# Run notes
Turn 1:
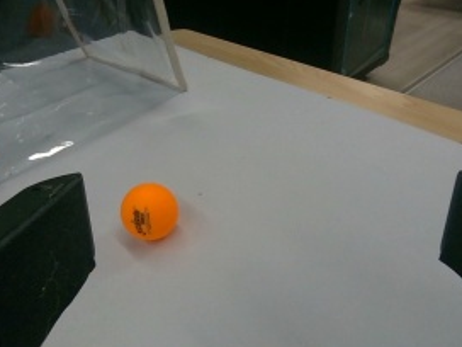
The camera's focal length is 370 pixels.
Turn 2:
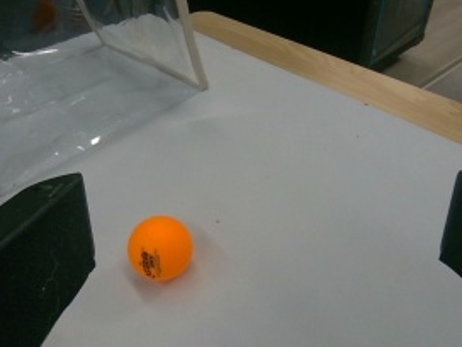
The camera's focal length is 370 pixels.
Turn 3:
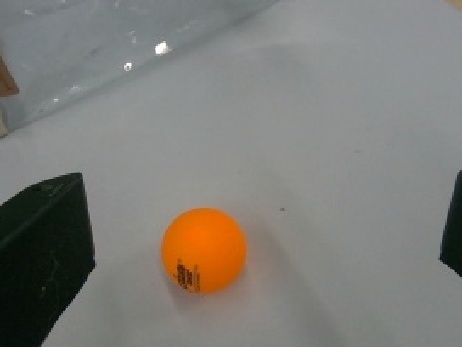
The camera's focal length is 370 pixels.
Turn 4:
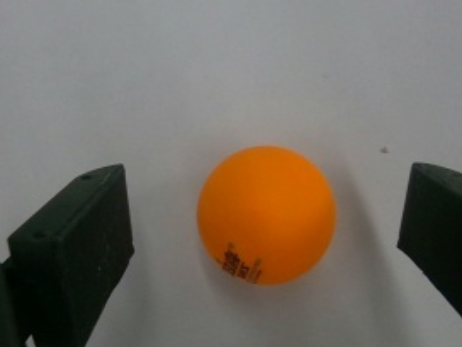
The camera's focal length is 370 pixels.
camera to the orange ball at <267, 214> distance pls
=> 92 mm
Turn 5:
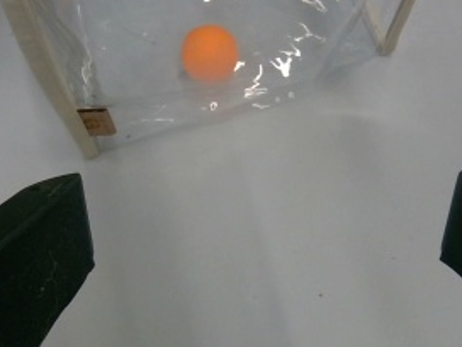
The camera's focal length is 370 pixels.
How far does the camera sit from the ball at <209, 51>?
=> 289 mm
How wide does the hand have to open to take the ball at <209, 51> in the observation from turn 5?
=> 43 mm
